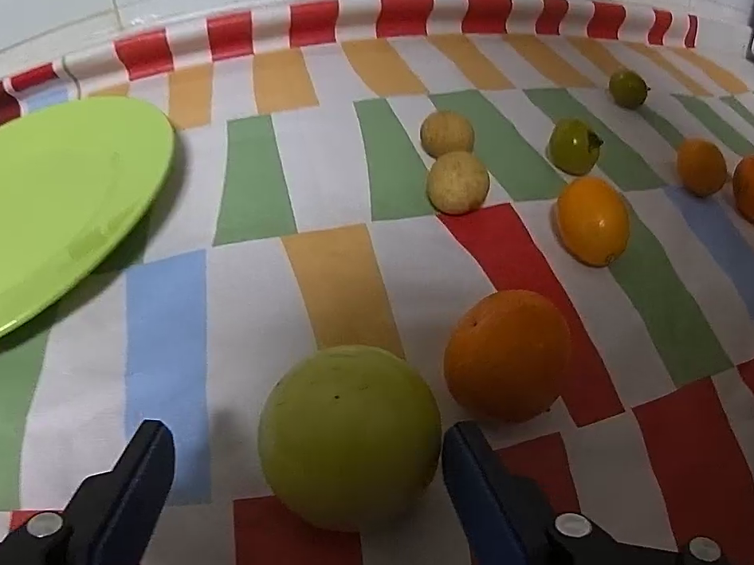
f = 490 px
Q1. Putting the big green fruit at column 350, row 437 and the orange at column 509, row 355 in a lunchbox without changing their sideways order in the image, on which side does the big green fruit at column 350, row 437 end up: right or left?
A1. left

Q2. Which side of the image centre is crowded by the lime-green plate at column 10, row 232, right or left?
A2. left

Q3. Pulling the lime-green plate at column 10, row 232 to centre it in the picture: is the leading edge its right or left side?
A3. right

